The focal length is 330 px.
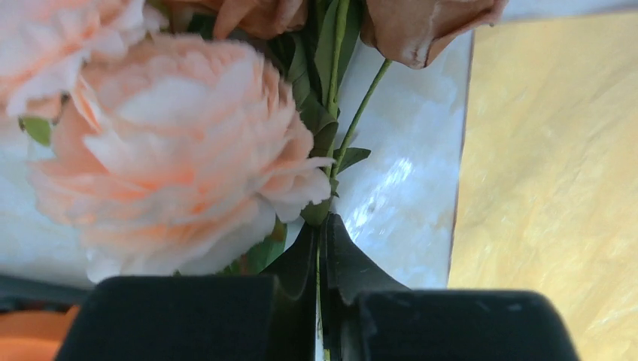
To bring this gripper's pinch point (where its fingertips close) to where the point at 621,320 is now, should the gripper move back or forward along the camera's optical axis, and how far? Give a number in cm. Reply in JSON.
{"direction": "forward", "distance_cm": 4.7}

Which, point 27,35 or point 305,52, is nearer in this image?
point 27,35

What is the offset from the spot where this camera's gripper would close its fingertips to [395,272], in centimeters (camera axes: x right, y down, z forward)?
(3.7, 2.9, 2.0)

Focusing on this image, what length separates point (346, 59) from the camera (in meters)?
0.120

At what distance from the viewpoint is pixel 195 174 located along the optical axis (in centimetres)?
8.4

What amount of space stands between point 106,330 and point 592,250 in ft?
0.706

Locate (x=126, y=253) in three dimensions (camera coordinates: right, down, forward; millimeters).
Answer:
(-51, 19, 84)

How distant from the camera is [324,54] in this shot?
0.114 metres

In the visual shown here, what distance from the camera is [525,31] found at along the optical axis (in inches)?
5.02

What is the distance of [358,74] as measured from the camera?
0.128m

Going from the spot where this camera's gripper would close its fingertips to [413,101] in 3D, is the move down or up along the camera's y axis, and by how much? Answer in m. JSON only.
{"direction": "up", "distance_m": 0.052}

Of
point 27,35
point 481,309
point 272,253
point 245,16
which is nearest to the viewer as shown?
point 481,309

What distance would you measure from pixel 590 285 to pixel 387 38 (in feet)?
0.601

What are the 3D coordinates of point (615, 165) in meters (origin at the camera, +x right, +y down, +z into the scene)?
(0.135, -0.007, 0.148)

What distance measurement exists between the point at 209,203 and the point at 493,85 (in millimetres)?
121

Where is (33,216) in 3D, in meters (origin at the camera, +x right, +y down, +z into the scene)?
(-0.124, 0.016, 0.137)

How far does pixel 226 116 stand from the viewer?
8.5 cm

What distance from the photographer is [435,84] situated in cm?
13.3

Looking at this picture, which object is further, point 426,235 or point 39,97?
point 426,235

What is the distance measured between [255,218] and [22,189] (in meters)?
0.113

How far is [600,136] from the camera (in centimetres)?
14.4

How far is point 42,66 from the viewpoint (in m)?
0.077

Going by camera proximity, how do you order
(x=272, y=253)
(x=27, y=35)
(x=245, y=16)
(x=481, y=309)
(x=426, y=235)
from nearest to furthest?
(x=481, y=309) → (x=27, y=35) → (x=245, y=16) → (x=272, y=253) → (x=426, y=235)

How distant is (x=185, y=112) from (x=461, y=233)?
140 millimetres

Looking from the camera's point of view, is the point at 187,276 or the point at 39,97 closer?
the point at 187,276

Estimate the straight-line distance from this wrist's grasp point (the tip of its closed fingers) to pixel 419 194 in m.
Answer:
0.047

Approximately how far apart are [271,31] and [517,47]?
0.322 feet
